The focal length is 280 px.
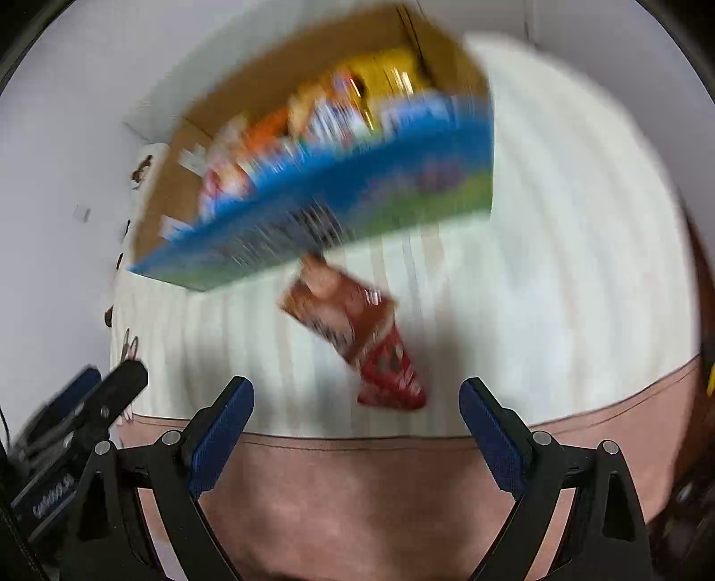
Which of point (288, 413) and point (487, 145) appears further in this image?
point (288, 413)

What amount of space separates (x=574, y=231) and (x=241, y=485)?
0.418m

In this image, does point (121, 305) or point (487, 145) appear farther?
point (121, 305)

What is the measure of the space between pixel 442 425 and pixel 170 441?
0.582 feet

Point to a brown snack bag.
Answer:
[331,304]

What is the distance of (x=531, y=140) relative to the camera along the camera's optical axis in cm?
17.7

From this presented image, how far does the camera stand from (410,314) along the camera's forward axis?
20.7 centimetres

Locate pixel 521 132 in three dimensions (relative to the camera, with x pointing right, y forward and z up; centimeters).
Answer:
(15.1, 18.2, 15.6)

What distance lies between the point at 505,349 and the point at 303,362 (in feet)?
0.540

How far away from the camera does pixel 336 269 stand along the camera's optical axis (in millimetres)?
233

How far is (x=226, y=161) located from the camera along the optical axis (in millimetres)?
279

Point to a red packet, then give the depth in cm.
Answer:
(393,376), 19.9 cm

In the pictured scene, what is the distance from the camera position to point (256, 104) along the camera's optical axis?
28.7 cm

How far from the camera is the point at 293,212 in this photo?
0.610ft

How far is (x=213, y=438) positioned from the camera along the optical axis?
0.073m

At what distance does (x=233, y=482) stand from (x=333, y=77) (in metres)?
0.503

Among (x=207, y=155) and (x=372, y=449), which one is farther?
(x=207, y=155)

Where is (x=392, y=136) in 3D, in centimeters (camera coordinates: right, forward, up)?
(1.9, 12.6, 8.9)

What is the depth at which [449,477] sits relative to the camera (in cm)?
17.7
